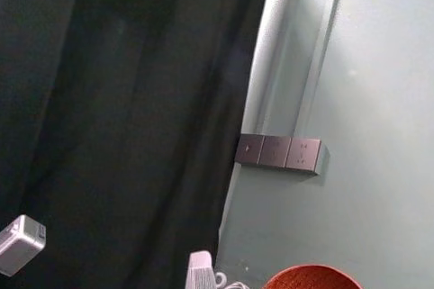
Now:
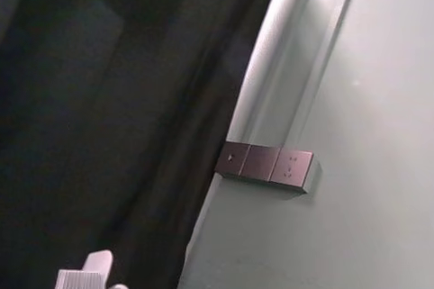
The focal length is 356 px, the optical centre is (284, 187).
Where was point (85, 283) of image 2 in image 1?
[205, 274]
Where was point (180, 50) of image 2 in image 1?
[194, 58]
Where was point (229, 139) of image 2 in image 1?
[243, 131]
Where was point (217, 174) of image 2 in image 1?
[237, 163]
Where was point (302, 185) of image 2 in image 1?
[313, 169]
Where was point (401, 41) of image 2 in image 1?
[390, 31]
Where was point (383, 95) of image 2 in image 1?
[377, 83]
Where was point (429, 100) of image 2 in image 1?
[417, 85]
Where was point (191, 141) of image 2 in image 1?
[212, 138]
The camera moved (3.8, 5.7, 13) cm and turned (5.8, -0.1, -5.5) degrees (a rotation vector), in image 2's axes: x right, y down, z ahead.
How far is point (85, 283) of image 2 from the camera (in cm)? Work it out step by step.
In image 1: (205, 274)
Lens distortion: small
Corrected for the turn = (205, 274) rotated by (-5.8, 0.1, 5.5) degrees = (193, 305)
Shift in x = 193 - 85 = 108 px
Pixels from centre = 193 - 284 = -91 px
Depth = (focal length * move right - pixels from centre * move ahead) / shift = (356 * 3.8 - (-91) * 13) / 108 = (1352.8 - (-1183)) / 108 = 2535.8 / 108 = 23.5 cm
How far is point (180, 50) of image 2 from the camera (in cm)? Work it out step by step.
In image 1: (194, 58)
Lens distortion: small
Corrected for the turn = (194, 58) rotated by (-5.8, 0.1, 5.5) degrees = (208, 90)
Shift in y = 90 - 50 = 40 px
Pixels from centre = 90 - 187 = -97 px
Depth = (focal length * move down - pixels from centre * move ahead) / shift = (356 * 5.7 - (-97) * 13) / 40 = (2029.2 - (-1261)) / 40 = 3290.2 / 40 = 82.3 cm
